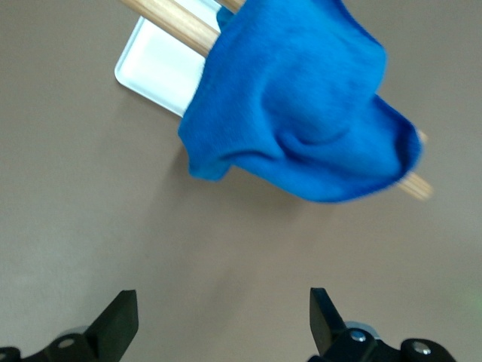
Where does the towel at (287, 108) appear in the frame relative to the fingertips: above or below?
Above.

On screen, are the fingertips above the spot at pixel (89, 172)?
No.

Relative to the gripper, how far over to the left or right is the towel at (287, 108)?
34 mm right.

